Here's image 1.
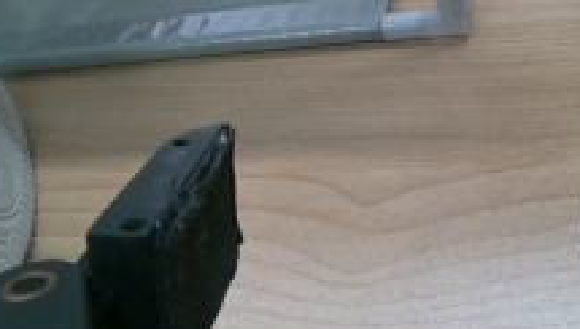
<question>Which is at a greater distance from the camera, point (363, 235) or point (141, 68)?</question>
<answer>point (141, 68)</answer>
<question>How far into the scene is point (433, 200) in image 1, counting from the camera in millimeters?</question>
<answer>196mm</answer>
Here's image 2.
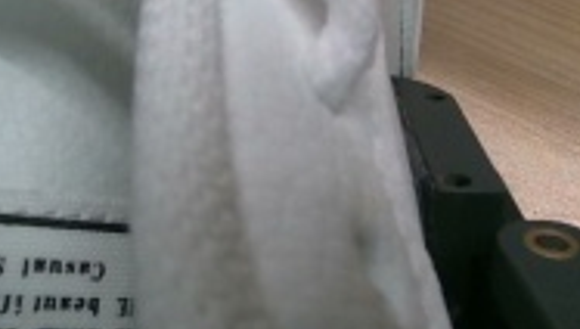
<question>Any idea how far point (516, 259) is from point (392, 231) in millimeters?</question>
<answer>15mm</answer>
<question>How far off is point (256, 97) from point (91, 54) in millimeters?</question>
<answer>33mm</answer>
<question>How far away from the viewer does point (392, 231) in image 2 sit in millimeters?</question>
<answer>69mm</answer>
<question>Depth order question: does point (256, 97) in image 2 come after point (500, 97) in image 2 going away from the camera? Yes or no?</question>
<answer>no</answer>
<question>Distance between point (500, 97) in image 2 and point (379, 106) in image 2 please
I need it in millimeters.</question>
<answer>80mm</answer>
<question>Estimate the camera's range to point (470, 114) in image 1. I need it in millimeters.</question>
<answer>209mm</answer>
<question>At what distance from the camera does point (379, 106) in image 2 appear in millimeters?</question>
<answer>81mm</answer>
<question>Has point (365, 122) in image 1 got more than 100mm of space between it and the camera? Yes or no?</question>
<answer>yes</answer>
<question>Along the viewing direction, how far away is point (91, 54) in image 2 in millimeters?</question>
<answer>91mm</answer>
